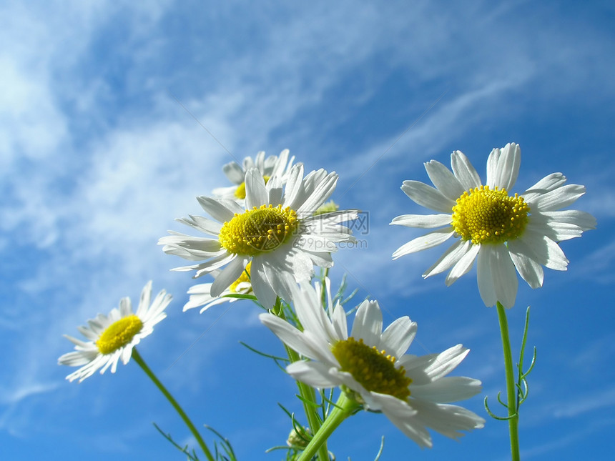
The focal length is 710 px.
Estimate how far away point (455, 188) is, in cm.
13.8
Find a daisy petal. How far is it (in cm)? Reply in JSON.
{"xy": [448, 389], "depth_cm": 9.9}
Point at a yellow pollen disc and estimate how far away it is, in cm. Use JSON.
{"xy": [490, 216], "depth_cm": 13.1}
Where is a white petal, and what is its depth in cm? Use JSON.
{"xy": [447, 418], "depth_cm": 9.6}
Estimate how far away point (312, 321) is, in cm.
9.7
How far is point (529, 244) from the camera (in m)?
0.13
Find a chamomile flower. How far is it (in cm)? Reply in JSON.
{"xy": [377, 366], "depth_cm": 9.7}
